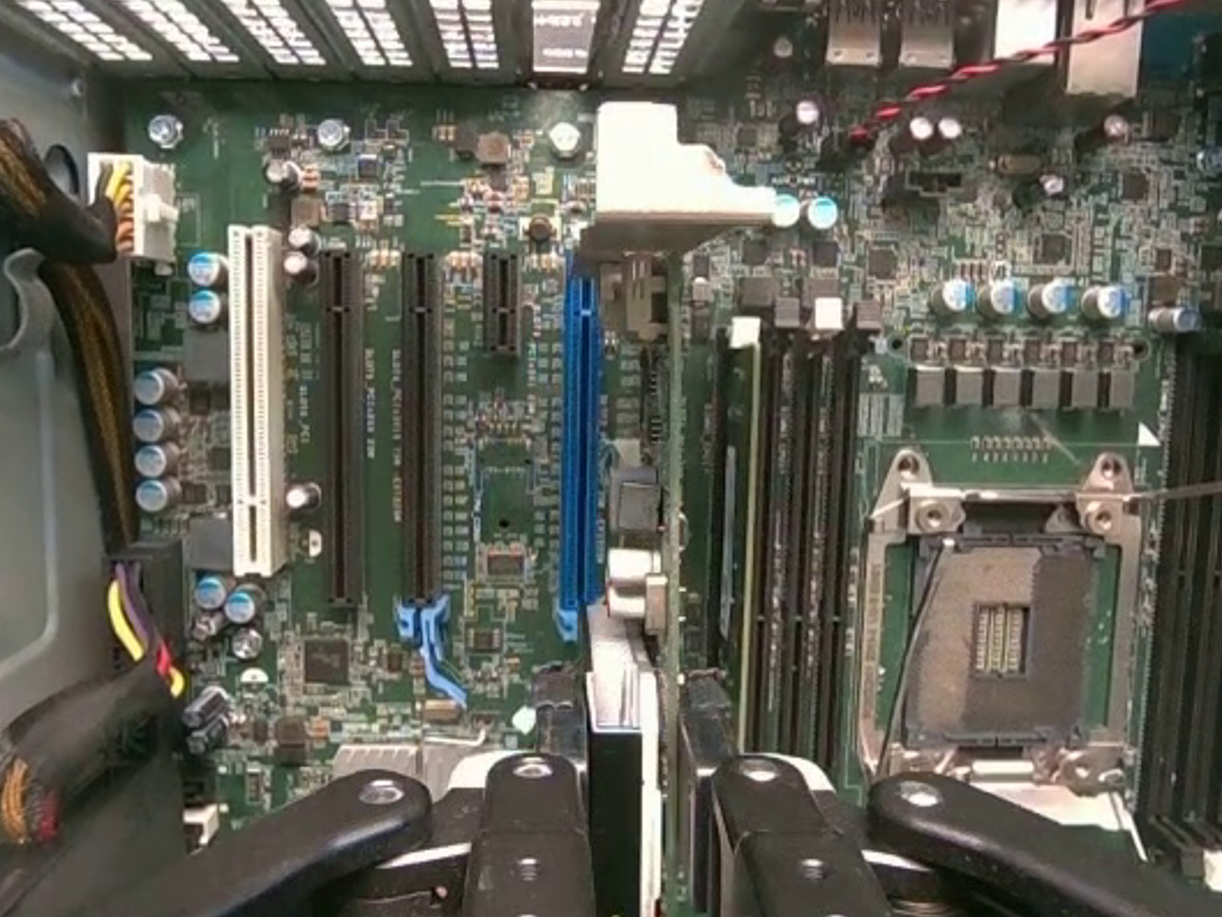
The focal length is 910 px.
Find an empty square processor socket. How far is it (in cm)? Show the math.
Position in the image: (1006, 645)
Edges: (862, 604), (1136, 620)
Apparent size = √((1136 − 862)² + (620 − 604)²) = 274 px
Actual size ≈ 7.8 cm
Distance from the camera = focal length × actual size / apparent size = 910 × 7.8 / 274 = 25.9 cm
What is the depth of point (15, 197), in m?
0.162
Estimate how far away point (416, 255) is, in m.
0.221
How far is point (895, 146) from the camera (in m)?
0.232
